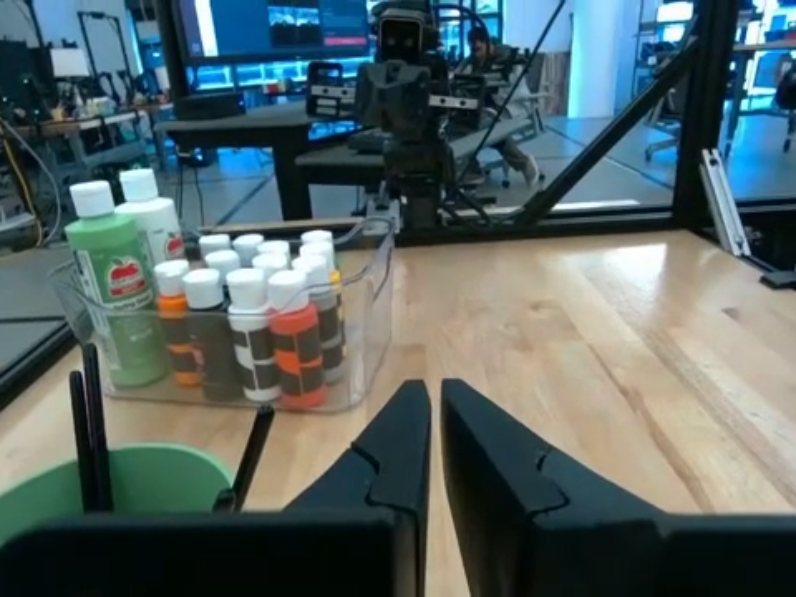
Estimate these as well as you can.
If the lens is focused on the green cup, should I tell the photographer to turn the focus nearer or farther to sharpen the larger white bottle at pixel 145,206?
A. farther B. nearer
A. farther

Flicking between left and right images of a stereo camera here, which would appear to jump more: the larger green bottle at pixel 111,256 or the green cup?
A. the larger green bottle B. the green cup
B. the green cup

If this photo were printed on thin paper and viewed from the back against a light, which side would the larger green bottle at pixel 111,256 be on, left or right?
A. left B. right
B. right

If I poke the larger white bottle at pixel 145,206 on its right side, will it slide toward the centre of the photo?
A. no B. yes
A. no

